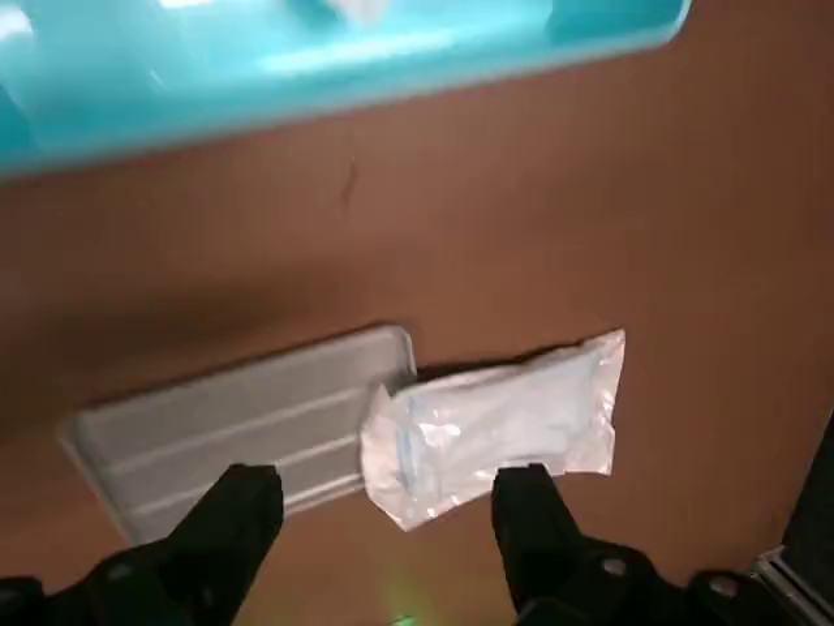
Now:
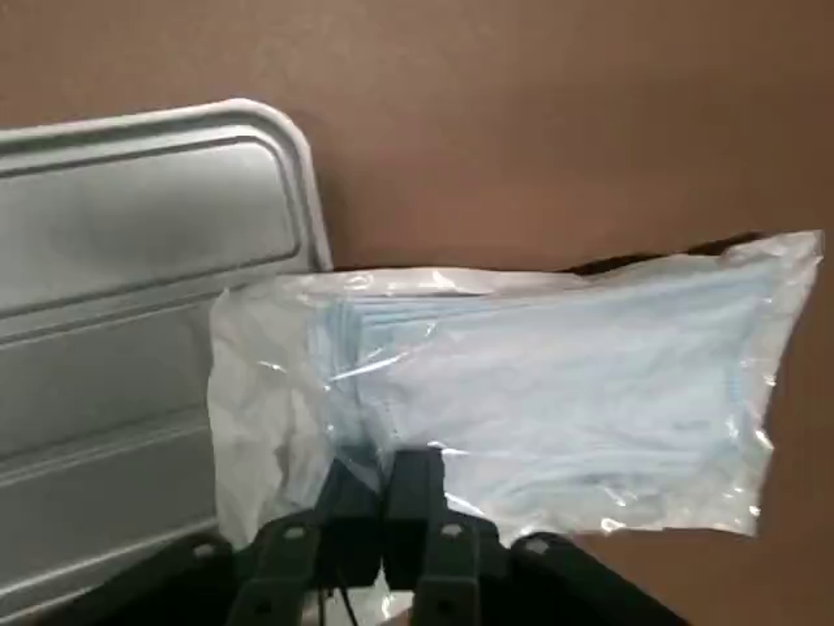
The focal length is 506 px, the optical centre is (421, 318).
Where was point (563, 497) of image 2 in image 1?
[513, 457]
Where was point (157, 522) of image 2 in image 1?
[341, 474]
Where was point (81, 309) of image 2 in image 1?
[322, 400]
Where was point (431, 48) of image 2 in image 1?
[453, 291]
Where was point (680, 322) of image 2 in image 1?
[564, 381]
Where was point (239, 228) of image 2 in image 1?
[379, 365]
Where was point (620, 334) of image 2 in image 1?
[535, 389]
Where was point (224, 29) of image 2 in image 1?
[377, 301]
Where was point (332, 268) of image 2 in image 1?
[414, 374]
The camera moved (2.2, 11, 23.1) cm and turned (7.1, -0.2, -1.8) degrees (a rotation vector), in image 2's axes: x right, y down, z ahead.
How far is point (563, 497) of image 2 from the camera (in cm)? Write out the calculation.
Same point in image 1: (513, 457)
Lens distortion: small
Corrected for the turn = (513, 457) rotated by (-7.1, 0.2, 1.8) degrees = (513, 530)
Parallax in x = 513 − 563 = -50 px
Pixels from centre = 513 − 421 = 92 px
Depth = (focal length × move right − pixels from centre × move ahead) ÷ parallax = (506 × 2.2 − 92 × 23.1) ÷ (-50) = (1113.2 − 2125.2) ÷ (-50) = -1012 ÷ (-50) = 20.2 cm
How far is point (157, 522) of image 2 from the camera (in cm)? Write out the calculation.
Same point in image 1: (341, 474)
Lens distortion: small
Corrected for the turn = (341, 474) rotated by (-7.1, 0.2, 1.8) degrees = (333, 543)
Parallax in x = 333 − 157 = 176 px
Pixels from centre = 333 − 421 = -88 px
Depth = (focal length × move right − pixels from centre × move ahead) ÷ parallax = (506 × 2.2 − (-88) × 23.1) ÷ 176 = (1113.2 − (-2032.8)) ÷ 176 = 3146 ÷ 176 = 17.9 cm
